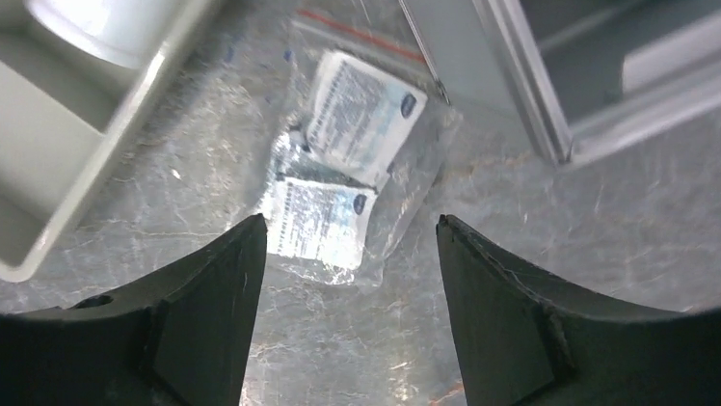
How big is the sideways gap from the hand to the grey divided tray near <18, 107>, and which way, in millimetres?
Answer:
162 millimetres left
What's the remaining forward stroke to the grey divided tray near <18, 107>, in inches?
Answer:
2.8 inches
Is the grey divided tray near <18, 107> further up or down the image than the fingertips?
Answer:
up
